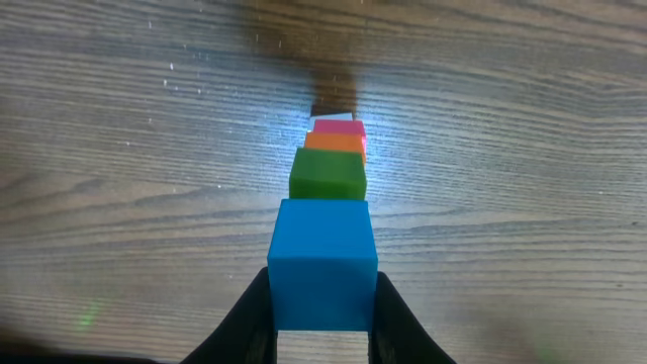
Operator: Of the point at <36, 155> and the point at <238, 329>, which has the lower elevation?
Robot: point at <36, 155>
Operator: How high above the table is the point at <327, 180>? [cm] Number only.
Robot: 10.0
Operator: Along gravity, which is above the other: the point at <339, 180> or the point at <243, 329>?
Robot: point at <243, 329>
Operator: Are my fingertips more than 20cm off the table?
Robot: no
